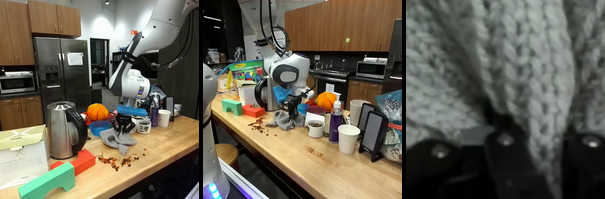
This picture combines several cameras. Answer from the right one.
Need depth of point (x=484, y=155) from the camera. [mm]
126 millimetres

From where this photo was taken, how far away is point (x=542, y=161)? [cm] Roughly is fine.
14 centimetres

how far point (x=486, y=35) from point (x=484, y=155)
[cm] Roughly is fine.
3 centimetres

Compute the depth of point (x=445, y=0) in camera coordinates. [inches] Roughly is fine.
5 inches

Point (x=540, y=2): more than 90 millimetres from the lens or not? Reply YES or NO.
YES

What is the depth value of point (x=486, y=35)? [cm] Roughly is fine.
13 centimetres

